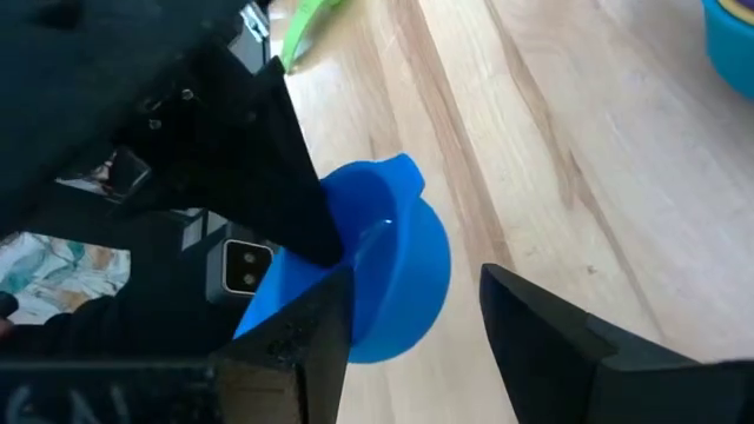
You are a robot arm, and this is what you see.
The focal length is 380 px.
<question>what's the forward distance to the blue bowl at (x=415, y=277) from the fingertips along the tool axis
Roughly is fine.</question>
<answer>1 centimetre or so.</answer>
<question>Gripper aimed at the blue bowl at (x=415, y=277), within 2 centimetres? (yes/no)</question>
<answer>yes</answer>
